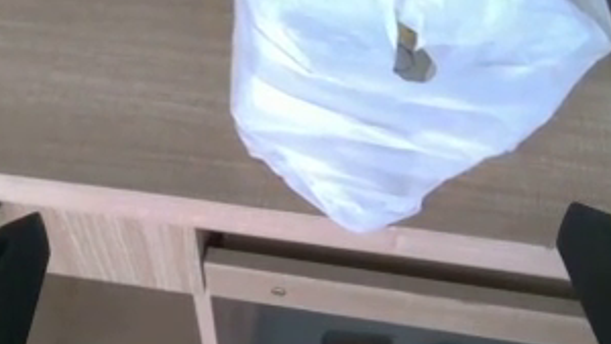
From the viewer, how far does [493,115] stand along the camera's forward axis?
32.9cm

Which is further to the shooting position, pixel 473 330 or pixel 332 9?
pixel 473 330

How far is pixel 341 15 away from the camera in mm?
291

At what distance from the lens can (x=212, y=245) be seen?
1.505 ft

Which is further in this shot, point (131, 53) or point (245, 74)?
point (131, 53)

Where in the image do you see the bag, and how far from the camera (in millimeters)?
(404,66), 301 millimeters

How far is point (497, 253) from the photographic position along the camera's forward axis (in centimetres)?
37.5

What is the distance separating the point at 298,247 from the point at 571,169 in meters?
0.174

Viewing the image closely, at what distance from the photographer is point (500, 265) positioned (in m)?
0.382

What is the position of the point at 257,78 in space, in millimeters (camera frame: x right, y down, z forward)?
(-24, -44, 330)

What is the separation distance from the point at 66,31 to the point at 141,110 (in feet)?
0.301

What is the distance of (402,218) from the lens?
36.8cm

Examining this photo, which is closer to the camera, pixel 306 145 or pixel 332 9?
pixel 332 9

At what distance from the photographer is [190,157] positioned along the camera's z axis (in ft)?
1.269

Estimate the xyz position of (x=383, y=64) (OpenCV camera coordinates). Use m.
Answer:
(0.032, -0.044, 0.297)

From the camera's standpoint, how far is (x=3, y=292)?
0.340ft

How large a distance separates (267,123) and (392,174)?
6.8 centimetres
